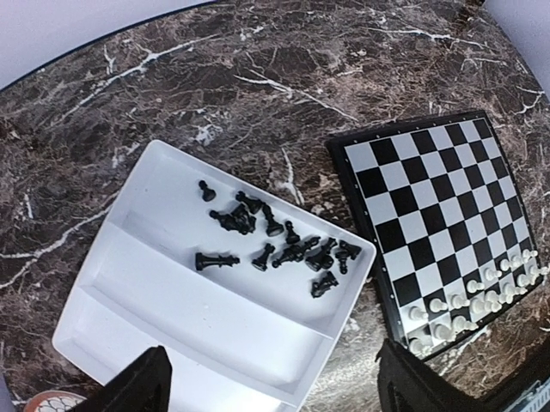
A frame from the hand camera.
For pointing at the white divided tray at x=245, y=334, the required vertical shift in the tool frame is down.
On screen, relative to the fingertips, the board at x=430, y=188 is higher.
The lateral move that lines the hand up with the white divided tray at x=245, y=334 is 1.1 inches to the left.
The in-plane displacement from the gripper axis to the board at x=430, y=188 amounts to 7.7 inches to the right and 0.9 inches down.
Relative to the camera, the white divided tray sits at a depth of 11.4 inches.
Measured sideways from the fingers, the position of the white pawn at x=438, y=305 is 7.5 inches to the right.
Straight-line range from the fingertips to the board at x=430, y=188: 12.2 inches.
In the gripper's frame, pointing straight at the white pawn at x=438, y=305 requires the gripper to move down.
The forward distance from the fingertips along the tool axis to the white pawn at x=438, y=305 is 6.0 inches.
